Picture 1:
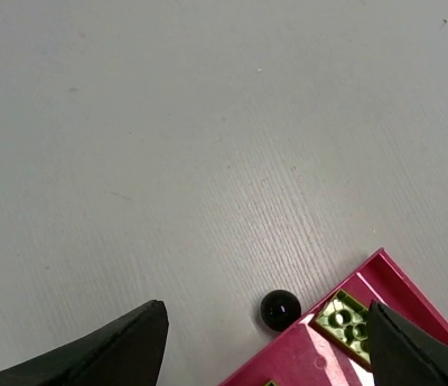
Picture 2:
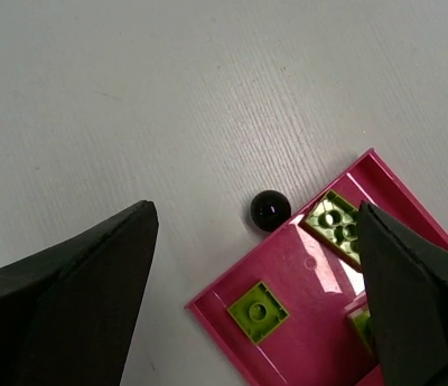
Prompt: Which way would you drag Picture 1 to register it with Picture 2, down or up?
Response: Up

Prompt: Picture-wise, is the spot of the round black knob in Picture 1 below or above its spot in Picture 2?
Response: Below

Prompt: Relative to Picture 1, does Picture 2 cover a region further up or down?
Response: Down

